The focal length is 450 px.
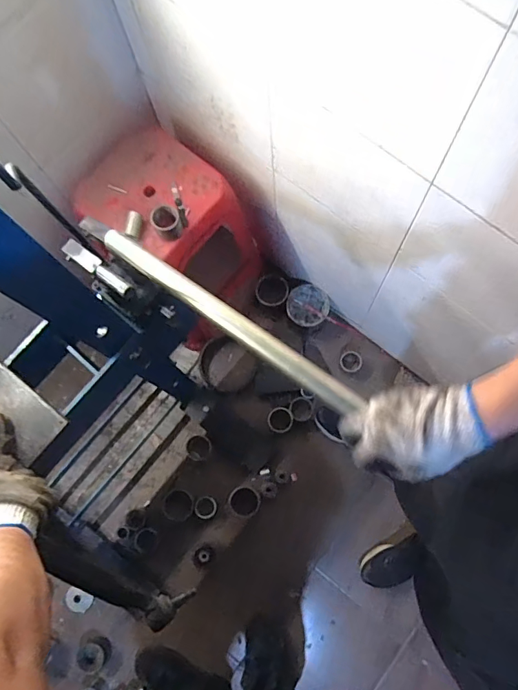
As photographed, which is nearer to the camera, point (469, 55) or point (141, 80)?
point (469, 55)

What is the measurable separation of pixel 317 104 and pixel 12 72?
21.25 inches

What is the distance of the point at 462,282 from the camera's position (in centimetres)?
79.9

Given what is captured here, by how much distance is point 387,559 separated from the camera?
1.115 metres

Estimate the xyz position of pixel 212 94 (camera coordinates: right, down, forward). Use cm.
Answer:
(-8.4, -47.3, 91.4)

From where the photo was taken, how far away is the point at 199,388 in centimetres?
128.3

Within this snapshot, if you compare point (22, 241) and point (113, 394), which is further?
point (113, 394)

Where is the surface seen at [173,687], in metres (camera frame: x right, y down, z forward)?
(-0.220, 0.885, 1.096)

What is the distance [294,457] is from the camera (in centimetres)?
123.2

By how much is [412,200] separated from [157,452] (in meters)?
0.935

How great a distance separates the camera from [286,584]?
1.178 m

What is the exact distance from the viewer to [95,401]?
1.283 m

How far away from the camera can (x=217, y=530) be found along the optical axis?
1219 mm

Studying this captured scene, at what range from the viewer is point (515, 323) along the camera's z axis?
783 mm

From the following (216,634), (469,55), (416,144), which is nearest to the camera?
(469,55)

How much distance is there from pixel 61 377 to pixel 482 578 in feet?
3.717

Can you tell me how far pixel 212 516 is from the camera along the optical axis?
3.855ft

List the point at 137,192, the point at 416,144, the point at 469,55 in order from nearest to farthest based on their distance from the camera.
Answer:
the point at 469,55 → the point at 416,144 → the point at 137,192

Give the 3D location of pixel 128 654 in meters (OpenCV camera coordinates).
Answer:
(-0.344, 0.816, 1.136)

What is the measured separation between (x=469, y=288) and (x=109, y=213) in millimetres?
738

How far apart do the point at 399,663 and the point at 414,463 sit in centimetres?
98.6

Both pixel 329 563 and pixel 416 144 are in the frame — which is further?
pixel 329 563

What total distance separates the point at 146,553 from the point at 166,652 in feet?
0.875
